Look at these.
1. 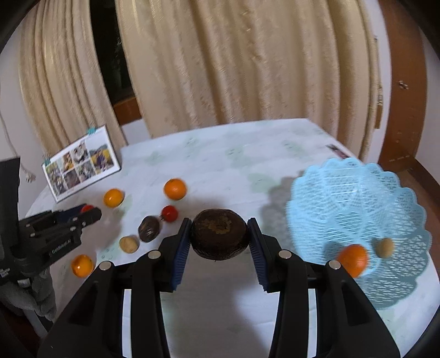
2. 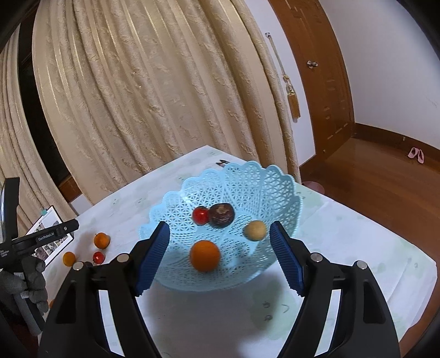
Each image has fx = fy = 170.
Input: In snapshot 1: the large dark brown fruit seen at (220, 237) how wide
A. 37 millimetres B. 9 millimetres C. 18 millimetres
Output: A.
